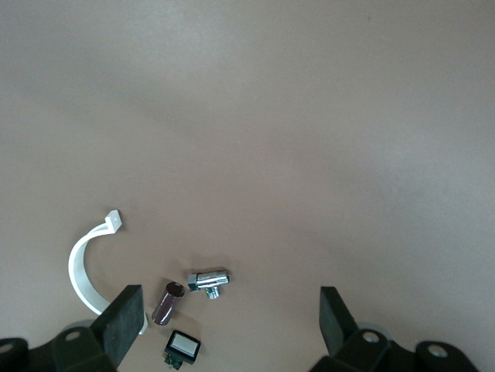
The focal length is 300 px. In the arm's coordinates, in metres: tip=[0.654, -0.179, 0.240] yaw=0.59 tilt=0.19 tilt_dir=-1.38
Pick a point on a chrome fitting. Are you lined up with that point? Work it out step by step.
Chrome fitting: pixel (209, 280)
Going straight down, the gripper lands at: (255, 187)
Gap right in the picture: about -0.068 m
Gap up in the picture: about -0.134 m
Picture right, in the arm's axes = (cos(yaw), sin(yaw)) = (cos(0.59), sin(0.59)) = (0.831, 0.556)
Picture up, in the arm's axes = (-sin(yaw), cos(yaw)) = (-0.556, 0.831)
Move = gap right * picture right + gap up * picture up = -0.068 * (0.831, 0.556) + (-0.134) * (-0.556, 0.831) = (0.018, -0.149) m
New position = tip + move = (0.654, -0.179) + (0.018, -0.149) = (0.672, -0.328) m
Distance to move = sqrt(0.018^2 + (-0.149)^2) = 0.150 m
Lined up (within 0.02 m)? 0.150 >= 0.02, so no
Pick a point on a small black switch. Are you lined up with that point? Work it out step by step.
Small black switch: pixel (182, 349)
Going straight down, the gripper lands at: (255, 187)
Gap right in the picture: about -0.118 m
Gap up in the picture: about -0.255 m
Picture right, in the arm's axes = (cos(yaw), sin(yaw)) = (cos(0.59), sin(0.59)) = (0.831, 0.556)
Picture up, in the arm's axes = (-sin(yaw), cos(yaw)) = (-0.556, 0.831)
Move = gap right * picture right + gap up * picture up = -0.118 * (0.831, 0.556) + (-0.255) * (-0.556, 0.831) = (0.044, -0.278) m
New position = tip + move = (0.654, -0.179) + (0.044, -0.278) = (0.698, -0.457) m
Distance to move = sqrt(0.044^2 + (-0.278)^2) = 0.281 m
Lined up (within 0.02 m)? 0.281 >= 0.02, so no
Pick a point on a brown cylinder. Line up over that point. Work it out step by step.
Brown cylinder: pixel (166, 301)
Going straight down, the gripper lands at: (255, 187)
Gap right in the picture: about -0.132 m
Gap up in the picture: about -0.168 m
Picture right, in the arm's axes = (cos(yaw), sin(yaw)) = (cos(0.59), sin(0.59)) = (0.831, 0.556)
Picture up, in the arm's axes = (-sin(yaw), cos(yaw)) = (-0.556, 0.831)
Move = gap right * picture right + gap up * picture up = -0.132 * (0.831, 0.556) + (-0.168) * (-0.556, 0.831) = (-0.016, -0.213) m
New position = tip + move = (0.654, -0.179) + (-0.016, -0.213) = (0.638, -0.392) m
Distance to move = sqrt((-0.016)^2 + (-0.213)^2) = 0.214 m
Already lined up (within 0.02 m)? 0.214 >= 0.02, so no
